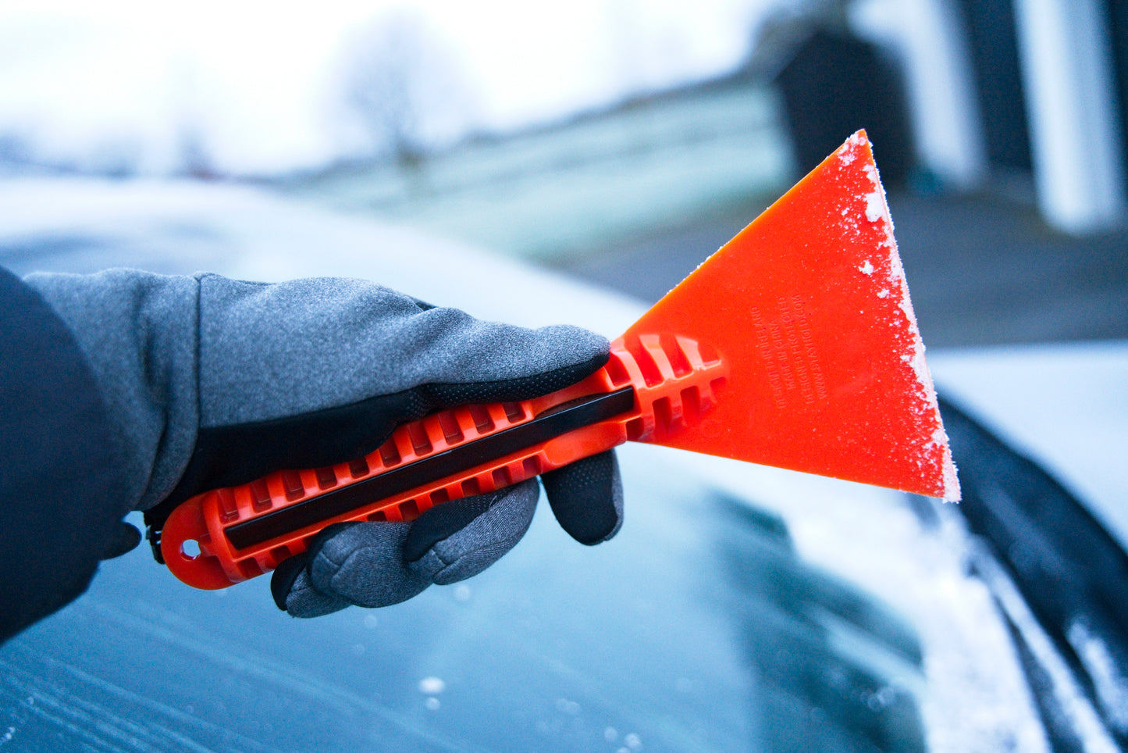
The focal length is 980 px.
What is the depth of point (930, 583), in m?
0.375
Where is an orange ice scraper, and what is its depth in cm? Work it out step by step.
Position in the image: (668, 380)
Edge pixels: (166, 554), (910, 306)
Size in the image = √((910 - 166)² + (554 - 306)²) = 784 px
True size ≈ 22.8 cm
Distance = focal length × true size / size in the image = 980 × 22.8 / 784 = 28.5 cm
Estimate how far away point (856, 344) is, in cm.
28.4
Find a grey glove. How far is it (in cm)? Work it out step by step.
Position in the image: (321, 410)
Edge pixels: (27, 279), (618, 496)
Size in the image = √((618 - 27)² + (496 - 279)²) = 630 px
True size ≈ 16.9 cm
Distance = focal length × true size / size in the image = 980 × 16.9 / 630 = 26.3 cm
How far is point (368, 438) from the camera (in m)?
0.267
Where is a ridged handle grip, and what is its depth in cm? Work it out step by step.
Position in the image: (445, 461)
Edge pixels: (165, 555), (724, 365)
Size in the image = √((724 - 165)² + (555 - 365)²) = 590 px
True size ≈ 16.7 cm
Distance = focal length × true size / size in the image = 980 × 16.7 / 590 = 27.7 cm
